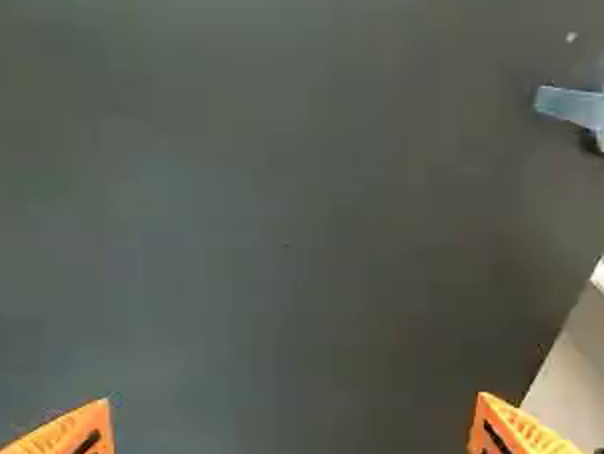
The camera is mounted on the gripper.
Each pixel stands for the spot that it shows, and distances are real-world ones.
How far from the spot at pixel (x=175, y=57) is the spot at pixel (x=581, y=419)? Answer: Approx. 115.3 centimetres.
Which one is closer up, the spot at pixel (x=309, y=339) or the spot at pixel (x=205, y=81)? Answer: The spot at pixel (x=205, y=81).
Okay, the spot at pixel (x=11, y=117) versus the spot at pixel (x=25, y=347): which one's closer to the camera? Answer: The spot at pixel (x=11, y=117).
